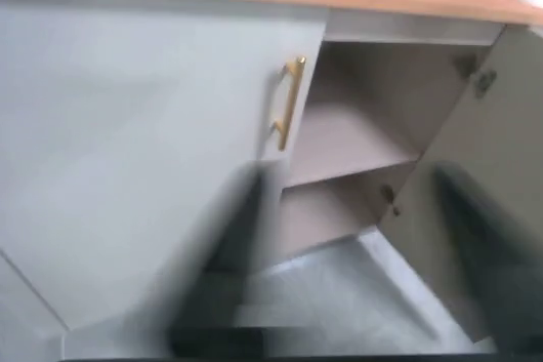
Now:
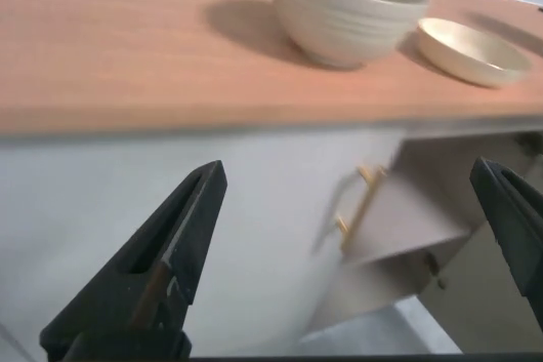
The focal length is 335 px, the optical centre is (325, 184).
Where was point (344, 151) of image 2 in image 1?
[262, 39]
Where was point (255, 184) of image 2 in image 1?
[181, 66]
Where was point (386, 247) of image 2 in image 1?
[337, 169]
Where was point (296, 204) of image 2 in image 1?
[227, 96]
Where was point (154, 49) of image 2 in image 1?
out of view
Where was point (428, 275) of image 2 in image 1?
[385, 204]
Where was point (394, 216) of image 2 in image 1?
[347, 144]
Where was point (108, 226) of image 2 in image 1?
[46, 95]
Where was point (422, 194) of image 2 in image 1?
[375, 126]
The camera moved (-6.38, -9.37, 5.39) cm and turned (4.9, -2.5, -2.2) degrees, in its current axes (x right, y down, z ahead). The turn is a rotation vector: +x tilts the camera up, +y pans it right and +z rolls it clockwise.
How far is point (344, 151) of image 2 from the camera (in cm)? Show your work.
Same point in image 1: (262, 39)
Lens distortion: small
With the camera's turn undone = (262, 39) rotated by (-4.9, 2.5, 2.2) degrees = (284, 71)
Parallax in y = 71 − 151 = -80 px
Pixels from centre = 71 − 184 = -113 px
Depth = (focal length × move down − pixels from centre × move ahead) / parallax = (335 × (-9.37) − (-113) × 5.39) / (-80) = (-3138.95 − (-609.07)) / (-80) = -2529.88 / (-80) = 31.6 cm
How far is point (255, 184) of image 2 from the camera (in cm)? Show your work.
Same point in image 1: (181, 66)
Lens distortion: small
With the camera's turn undone = (181, 66) rotated by (-4.9, 2.5, 2.2) degrees = (205, 94)
Parallax in y = 94 − 184 = -90 px
Pixels from centre = 94 − 184 = -90 px
Depth = (focal length × move down − pixels from centre × move ahead) / parallax = (335 × (-9.37) − (-90) × 5.39) / (-90) = (-3138.95 − (-485.1)) / (-90) = -2653.85 / (-90) = 29.5 cm
